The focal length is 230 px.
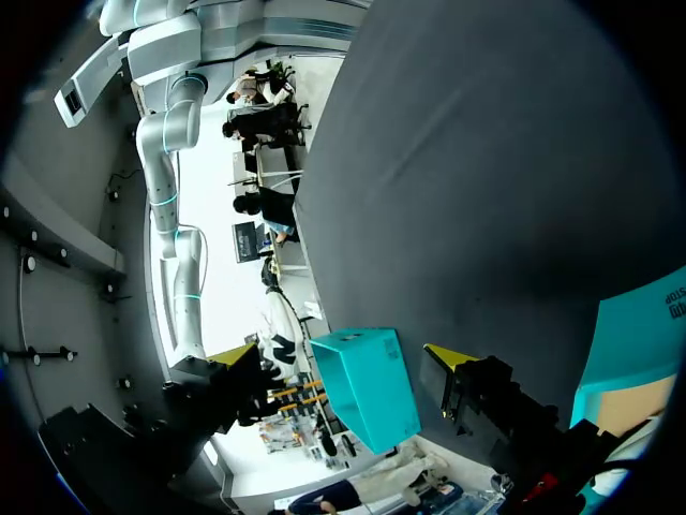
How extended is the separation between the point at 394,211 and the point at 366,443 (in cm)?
57.0

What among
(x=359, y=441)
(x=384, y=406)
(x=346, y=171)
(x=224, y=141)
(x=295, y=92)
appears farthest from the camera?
(x=224, y=141)

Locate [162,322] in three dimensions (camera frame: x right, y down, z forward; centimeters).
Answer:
(-240.0, 79.9, 226.7)

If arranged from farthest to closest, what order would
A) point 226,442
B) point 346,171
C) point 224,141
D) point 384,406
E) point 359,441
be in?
1. point 224,141
2. point 226,442
3. point 359,441
4. point 346,171
5. point 384,406

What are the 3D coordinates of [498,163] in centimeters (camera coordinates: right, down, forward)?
(18.6, -11.7, 20.0)

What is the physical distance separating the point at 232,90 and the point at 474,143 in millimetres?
4955

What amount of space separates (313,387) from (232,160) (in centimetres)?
383.0

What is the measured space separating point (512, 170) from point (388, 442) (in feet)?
1.920

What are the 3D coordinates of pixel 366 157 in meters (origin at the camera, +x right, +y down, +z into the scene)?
(0.055, -0.231, 0.456)

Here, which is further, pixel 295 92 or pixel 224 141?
pixel 224 141

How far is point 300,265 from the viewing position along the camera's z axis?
3137 millimetres

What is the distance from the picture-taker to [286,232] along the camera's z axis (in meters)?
2.517

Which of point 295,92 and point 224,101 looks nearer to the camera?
point 295,92

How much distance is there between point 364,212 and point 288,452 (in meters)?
3.691

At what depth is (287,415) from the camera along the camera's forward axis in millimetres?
2306

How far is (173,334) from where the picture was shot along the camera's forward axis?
8.003 ft

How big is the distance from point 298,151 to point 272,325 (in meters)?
3.527

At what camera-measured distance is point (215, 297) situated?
2836 millimetres

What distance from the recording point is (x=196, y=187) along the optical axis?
3.074m

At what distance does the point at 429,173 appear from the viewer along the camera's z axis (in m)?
0.311

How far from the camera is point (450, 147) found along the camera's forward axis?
0.259 metres

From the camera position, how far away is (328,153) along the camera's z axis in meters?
0.633

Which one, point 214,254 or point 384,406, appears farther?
point 214,254
